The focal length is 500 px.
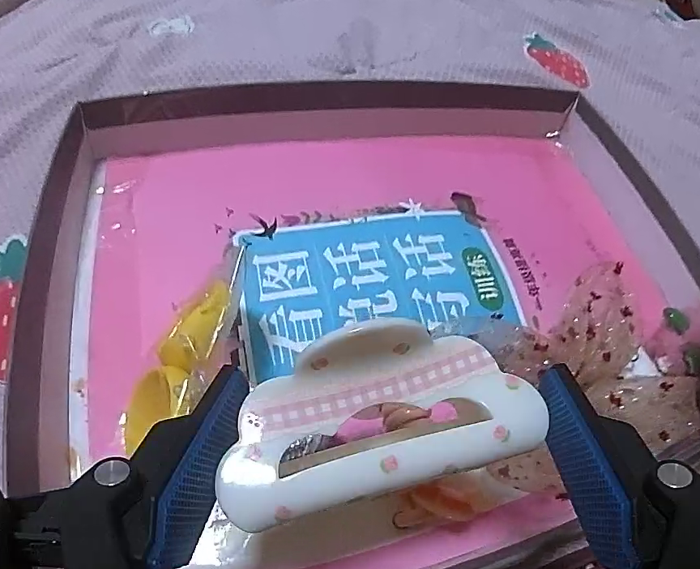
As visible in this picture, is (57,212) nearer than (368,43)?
Yes

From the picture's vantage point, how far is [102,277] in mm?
203

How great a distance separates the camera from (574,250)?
24.8cm

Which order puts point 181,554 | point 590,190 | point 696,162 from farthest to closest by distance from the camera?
point 696,162 > point 590,190 > point 181,554

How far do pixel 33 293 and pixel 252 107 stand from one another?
5.69 inches

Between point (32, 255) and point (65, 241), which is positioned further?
point (65, 241)

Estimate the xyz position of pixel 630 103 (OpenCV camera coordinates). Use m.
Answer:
(0.232, -0.149, 0.347)

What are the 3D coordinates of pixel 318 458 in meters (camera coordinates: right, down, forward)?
(-0.007, 0.035, 0.096)

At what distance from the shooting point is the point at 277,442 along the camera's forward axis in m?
0.097

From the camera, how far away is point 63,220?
0.196m

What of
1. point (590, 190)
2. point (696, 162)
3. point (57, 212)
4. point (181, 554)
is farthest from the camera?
point (696, 162)

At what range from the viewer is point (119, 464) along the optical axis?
0.076 metres

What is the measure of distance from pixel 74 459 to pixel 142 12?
1.038ft

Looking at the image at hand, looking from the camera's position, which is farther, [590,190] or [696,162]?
[696,162]

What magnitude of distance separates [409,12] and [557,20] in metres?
0.167

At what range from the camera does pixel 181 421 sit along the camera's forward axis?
0.093 meters

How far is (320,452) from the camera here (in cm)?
9.7

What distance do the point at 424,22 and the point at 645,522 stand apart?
0.394 m

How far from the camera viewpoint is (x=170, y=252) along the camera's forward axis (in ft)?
0.707

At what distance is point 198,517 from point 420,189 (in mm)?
208

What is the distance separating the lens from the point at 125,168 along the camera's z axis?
239 millimetres

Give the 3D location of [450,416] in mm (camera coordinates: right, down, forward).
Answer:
(21, 29, 104)
